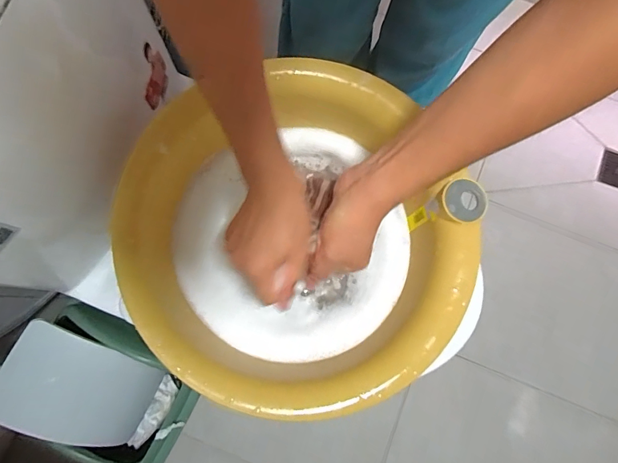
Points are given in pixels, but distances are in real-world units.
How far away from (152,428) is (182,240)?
1.279 feet

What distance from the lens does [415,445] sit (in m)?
1.046

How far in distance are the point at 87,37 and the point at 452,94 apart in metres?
0.367

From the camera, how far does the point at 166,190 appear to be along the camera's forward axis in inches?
16.45

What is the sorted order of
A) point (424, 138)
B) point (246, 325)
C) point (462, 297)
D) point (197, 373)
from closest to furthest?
point (424, 138)
point (197, 373)
point (462, 297)
point (246, 325)

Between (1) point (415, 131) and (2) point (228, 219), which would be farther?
(2) point (228, 219)

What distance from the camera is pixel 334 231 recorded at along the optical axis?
1.054 ft

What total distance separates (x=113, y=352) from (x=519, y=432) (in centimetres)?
112.6

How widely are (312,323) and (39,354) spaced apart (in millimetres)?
392

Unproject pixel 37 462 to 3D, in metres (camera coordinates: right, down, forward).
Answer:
(-0.618, 0.526, 0.842)

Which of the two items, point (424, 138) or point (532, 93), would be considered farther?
point (424, 138)

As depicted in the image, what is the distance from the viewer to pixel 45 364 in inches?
20.76

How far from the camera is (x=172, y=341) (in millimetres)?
365

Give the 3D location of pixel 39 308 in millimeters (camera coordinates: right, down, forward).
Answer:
(-494, 142, 677)

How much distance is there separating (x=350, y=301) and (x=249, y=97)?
0.900ft

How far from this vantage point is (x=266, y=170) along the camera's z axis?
0.314 meters

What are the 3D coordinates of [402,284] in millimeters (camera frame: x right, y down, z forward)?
(110, 63, 463)

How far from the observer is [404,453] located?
3.372 feet

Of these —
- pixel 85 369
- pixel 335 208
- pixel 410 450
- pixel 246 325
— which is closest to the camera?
pixel 335 208

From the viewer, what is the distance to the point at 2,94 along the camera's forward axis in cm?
32.4

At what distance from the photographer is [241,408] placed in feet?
1.169

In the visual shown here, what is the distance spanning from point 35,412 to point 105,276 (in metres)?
0.213

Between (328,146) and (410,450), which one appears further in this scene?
(410,450)
